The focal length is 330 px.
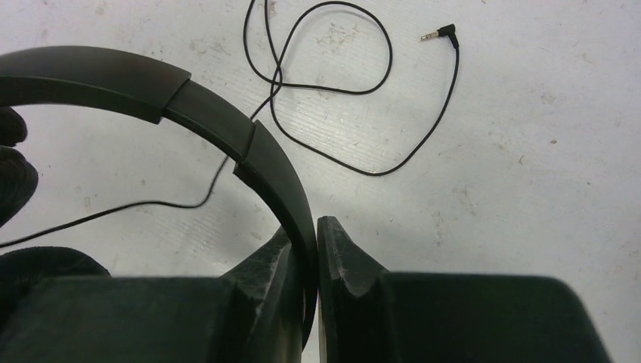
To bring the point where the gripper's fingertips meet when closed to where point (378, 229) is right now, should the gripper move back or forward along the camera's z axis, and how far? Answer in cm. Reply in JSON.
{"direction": "forward", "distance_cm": 13.4}

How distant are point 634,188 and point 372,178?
0.207 m

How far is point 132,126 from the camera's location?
31.6 cm

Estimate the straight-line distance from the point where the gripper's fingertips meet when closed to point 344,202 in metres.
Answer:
0.141

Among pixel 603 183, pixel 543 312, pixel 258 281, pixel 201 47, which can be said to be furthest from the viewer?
pixel 201 47

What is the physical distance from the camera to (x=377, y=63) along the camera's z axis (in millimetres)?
287

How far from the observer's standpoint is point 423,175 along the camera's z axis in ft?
0.917

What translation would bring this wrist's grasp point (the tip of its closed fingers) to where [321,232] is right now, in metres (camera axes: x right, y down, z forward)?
(0.004, 0.000, -0.034)

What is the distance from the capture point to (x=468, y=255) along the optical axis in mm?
273

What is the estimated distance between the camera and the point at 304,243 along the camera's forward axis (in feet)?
0.325

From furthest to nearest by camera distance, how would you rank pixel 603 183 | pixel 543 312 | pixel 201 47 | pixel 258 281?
pixel 201 47 > pixel 603 183 > pixel 258 281 > pixel 543 312

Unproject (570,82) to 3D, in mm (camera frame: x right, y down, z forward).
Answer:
(207, -81, 266)

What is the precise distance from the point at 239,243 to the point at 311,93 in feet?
0.494

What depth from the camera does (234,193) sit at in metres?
0.301

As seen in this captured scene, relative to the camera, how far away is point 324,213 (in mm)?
290

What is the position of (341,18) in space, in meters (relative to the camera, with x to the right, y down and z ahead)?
(0.021, -0.145, 0.292)

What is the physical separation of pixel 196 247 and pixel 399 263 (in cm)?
18.4

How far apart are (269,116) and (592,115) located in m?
0.269

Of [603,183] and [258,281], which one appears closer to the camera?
[258,281]

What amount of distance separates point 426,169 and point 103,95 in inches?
9.88

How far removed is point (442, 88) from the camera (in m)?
0.279

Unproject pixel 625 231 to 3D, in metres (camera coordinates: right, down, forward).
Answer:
(0.245, 0.040, 0.258)

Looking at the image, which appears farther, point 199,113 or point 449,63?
point 449,63

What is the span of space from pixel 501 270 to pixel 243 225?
22.4 centimetres

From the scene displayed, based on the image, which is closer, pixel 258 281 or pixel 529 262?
pixel 258 281

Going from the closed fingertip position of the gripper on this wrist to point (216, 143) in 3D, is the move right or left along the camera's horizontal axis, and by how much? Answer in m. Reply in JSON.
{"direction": "left", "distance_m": 0.021}

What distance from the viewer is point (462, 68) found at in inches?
10.93
